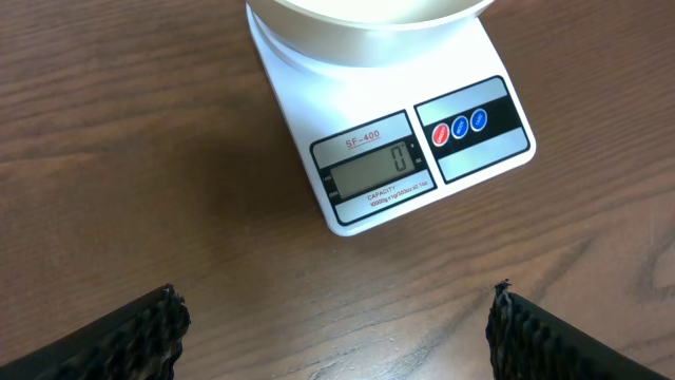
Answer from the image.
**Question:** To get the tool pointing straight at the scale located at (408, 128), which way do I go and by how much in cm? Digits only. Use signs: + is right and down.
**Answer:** 4.4, -1.1

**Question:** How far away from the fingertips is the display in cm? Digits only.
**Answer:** 13.5

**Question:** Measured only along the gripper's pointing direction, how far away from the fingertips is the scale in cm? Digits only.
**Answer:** 14.5

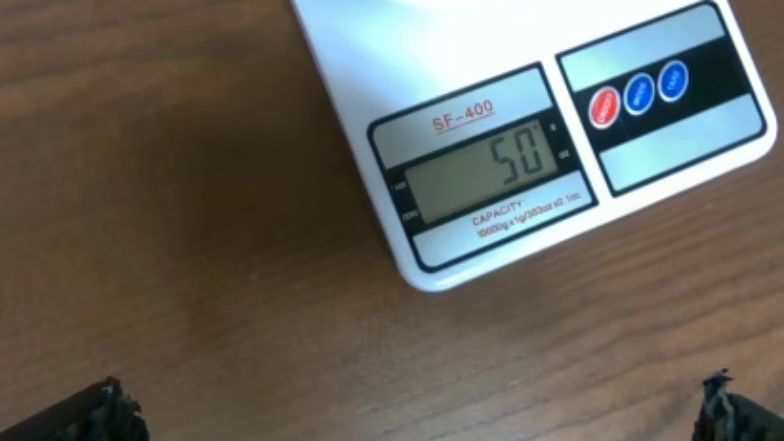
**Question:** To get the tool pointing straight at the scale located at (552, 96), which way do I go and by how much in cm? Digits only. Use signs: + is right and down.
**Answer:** 4.6, -1.1

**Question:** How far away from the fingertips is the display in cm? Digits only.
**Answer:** 13.5

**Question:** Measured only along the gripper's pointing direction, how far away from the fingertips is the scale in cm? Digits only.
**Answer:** 14.5

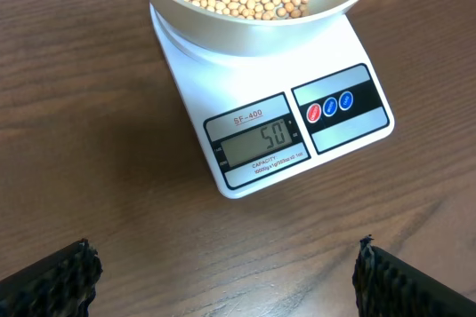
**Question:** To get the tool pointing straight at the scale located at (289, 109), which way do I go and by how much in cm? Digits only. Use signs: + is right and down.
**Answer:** 4.6, -1.0

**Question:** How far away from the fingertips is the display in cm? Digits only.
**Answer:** 13.5

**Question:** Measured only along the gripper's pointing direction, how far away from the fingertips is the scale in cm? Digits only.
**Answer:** 14.5

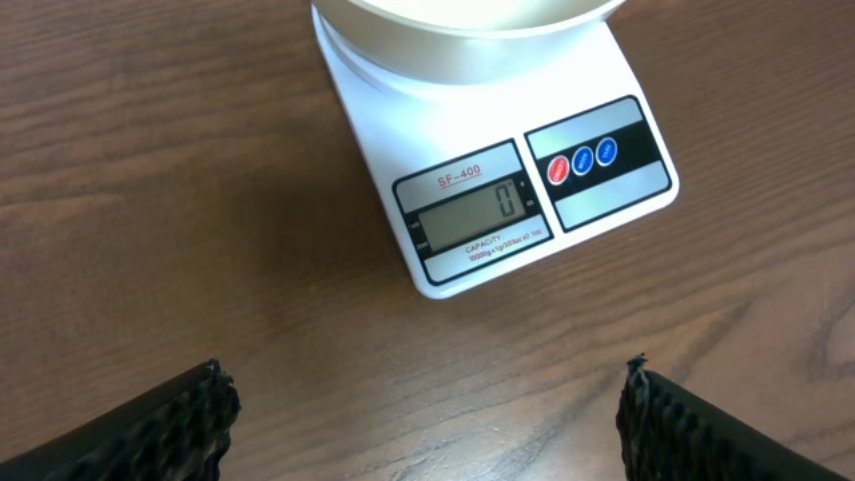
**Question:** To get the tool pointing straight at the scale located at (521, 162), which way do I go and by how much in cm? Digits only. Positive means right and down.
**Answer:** 4.6, -1.1

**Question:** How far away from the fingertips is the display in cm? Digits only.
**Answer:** 13.5

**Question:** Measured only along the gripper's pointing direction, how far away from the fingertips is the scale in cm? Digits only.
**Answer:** 14.5

